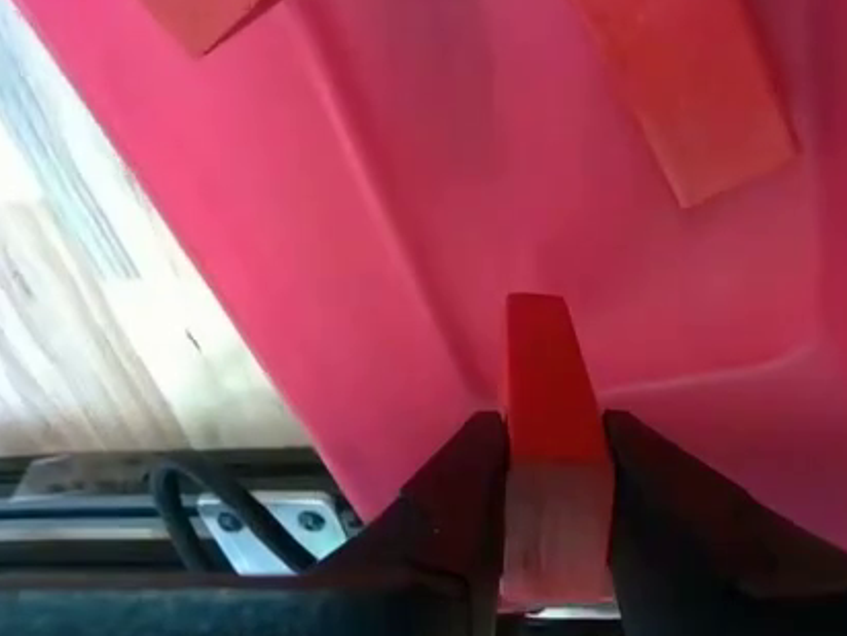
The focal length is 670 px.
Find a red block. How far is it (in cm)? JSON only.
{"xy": [543, 387], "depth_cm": 10.3}
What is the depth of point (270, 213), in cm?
12.8
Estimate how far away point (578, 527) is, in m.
0.087
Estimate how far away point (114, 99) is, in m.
0.094
